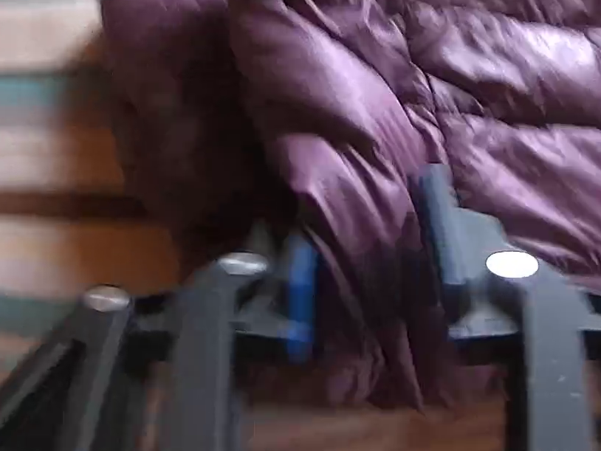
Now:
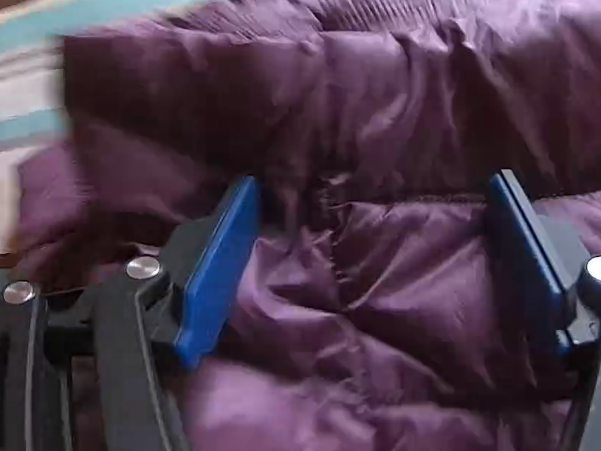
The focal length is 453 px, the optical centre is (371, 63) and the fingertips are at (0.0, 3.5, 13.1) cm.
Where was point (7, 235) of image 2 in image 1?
[69, 50]
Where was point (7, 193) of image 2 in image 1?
[72, 22]
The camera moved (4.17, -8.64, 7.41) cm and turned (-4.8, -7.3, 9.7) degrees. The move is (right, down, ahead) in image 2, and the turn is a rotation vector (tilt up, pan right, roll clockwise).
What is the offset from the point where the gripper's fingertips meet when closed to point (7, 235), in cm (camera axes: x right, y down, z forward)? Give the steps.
Match in image 1: (69, 50)
Lens distortion: too large to triangulate
Depth by eye ≈ 16.8 cm
Right of the camera ≈ -19.3 cm
Down from the camera ≈ 9.1 cm
From the fingertips = (right, down, depth) - fingertips = (-19.3, 9.1, 16.8) - (0.0, 3.5, 13.1) = (-19.3, 5.6, 3.7) cm
Would closing now pinch that exact spot? no
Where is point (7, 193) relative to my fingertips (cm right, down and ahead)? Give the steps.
Match in image 1: (72, 22)
Lens distortion: too large to triangulate
Depth by eye ≈ 18.6 cm
Right of the camera ≈ -20.6 cm
Down from the camera ≈ 7.4 cm
From the fingertips = (right, down, depth) - fingertips = (-20.6, 7.4, 18.6) - (0.0, 3.5, 13.1) = (-20.6, 3.9, 5.5) cm
Would closing now pinch that exact spot? no
